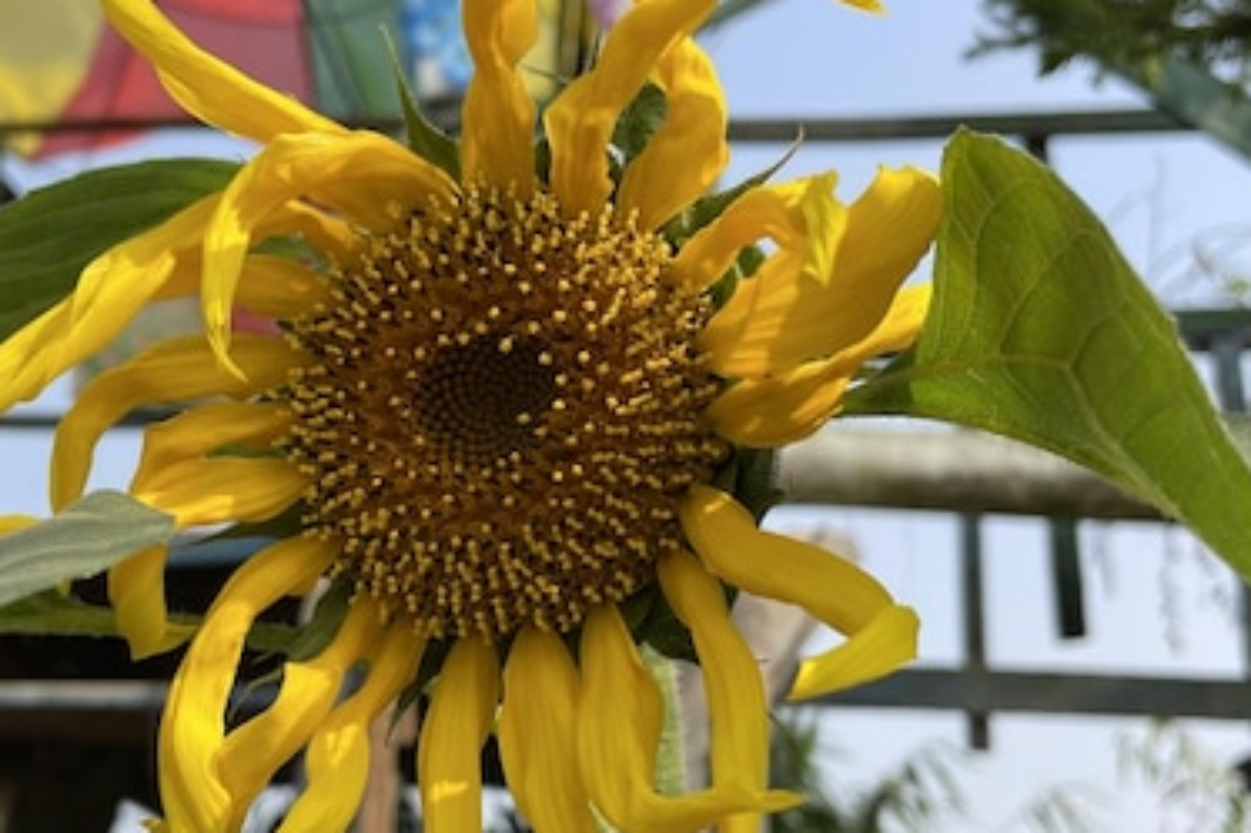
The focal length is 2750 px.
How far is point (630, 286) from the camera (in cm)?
43.0
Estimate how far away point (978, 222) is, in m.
0.384
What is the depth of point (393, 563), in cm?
43.5
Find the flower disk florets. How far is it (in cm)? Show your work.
Position in the image: (503, 413)
Edge pixels: (433, 633), (563, 212)
Apparent size = sqrt((563 - 433)^2 + (633 - 212)^2) = 441 px
Actual size ≈ 7.0 cm
Distance = focal length * actual size / apparent size = 2750 * 7.0 / 441 = 43.7 cm
